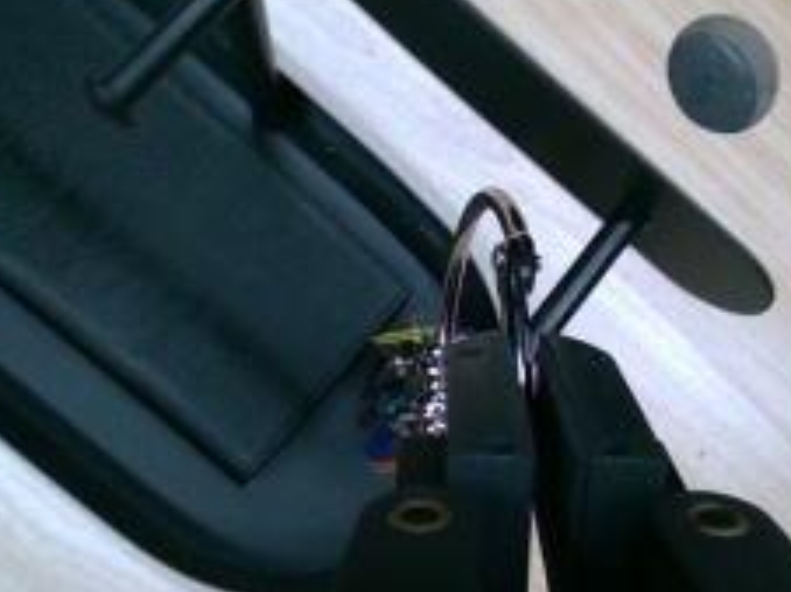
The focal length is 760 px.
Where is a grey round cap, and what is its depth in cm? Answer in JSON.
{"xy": [722, 71], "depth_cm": 31.8}
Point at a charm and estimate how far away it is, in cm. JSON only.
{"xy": [400, 387], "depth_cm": 29.4}
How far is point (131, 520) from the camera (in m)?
0.283
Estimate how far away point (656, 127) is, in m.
0.314
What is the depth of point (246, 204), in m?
0.288
